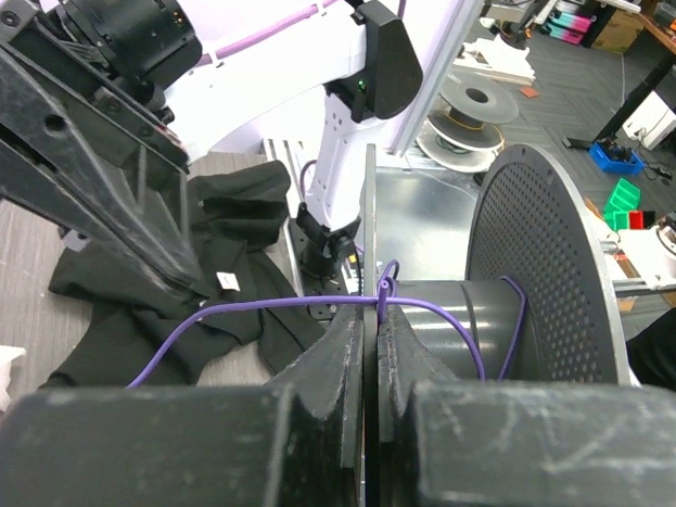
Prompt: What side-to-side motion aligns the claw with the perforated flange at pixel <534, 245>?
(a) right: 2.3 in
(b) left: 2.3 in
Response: a

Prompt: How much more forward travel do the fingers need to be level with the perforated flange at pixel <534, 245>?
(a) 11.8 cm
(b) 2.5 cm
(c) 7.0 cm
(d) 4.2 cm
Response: b

